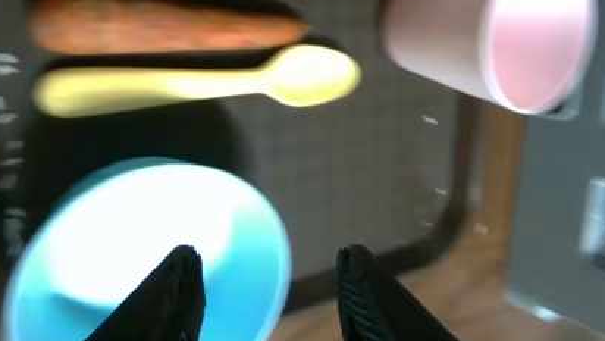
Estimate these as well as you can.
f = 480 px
approach-axis distance from fingertips to the carrot near column 87, row 24 (cm):
11.4
left or right from the jaws to the light blue bowl near column 60, row 303:
left
the pale yellow spoon near column 309, row 77 horizontal offset from tool tip (cm; use signs: + is right):
2.4
Vertical TCP aim correction toward the light blue bowl near column 60, row 303 (wrist cam):
down
end effector advance needed to reach the pale yellow spoon near column 309, row 77 (cm):
16.8
